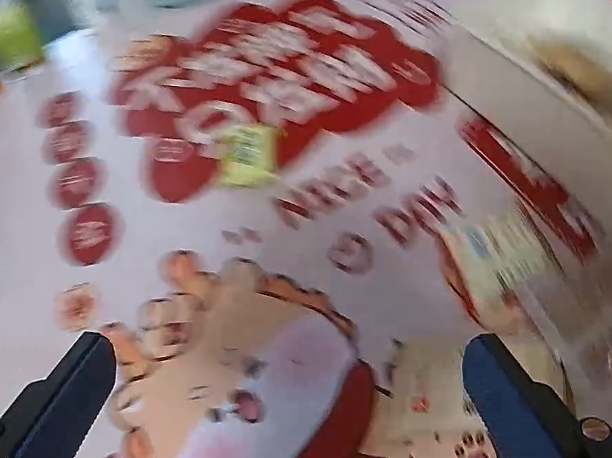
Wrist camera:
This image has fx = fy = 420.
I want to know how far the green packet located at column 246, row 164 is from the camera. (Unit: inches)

About 13.3 in.

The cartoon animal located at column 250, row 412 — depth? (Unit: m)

The depth is 0.247 m.

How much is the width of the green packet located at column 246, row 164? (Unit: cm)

Roughly 4.4 cm.

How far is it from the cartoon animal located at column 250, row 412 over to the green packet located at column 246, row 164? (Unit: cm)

~18.9 cm

